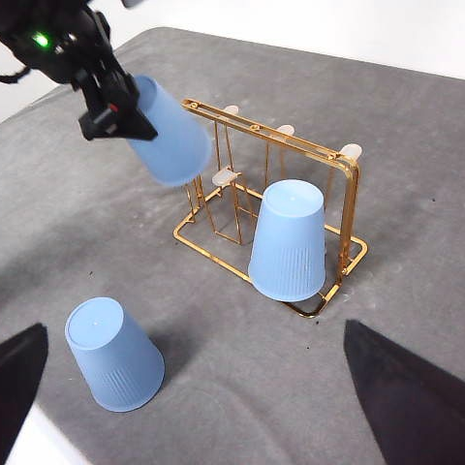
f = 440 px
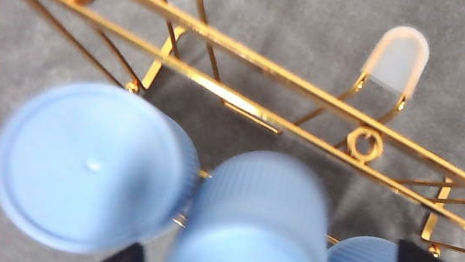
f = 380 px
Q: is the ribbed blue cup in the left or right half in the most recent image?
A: Left.
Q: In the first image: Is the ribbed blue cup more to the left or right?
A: Left.
